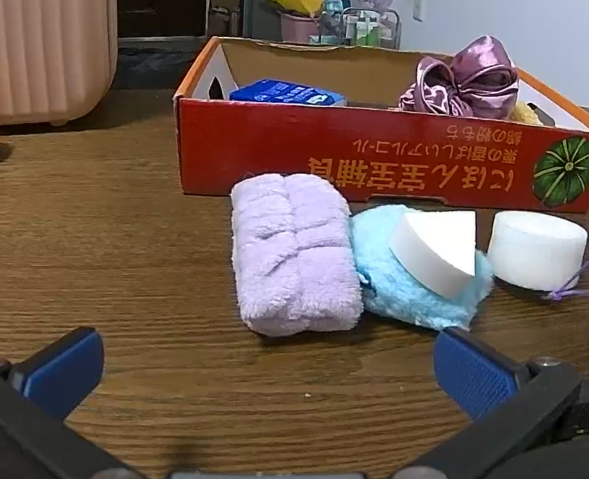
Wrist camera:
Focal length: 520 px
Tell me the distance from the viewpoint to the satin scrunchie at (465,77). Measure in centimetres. 37.1
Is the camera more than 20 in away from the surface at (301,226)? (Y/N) N
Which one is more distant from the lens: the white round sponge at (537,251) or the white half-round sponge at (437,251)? white round sponge
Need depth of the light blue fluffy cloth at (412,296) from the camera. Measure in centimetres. 23.9
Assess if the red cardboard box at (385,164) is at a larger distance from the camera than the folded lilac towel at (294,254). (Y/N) Y
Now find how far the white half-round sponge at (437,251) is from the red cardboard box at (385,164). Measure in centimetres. 13.6
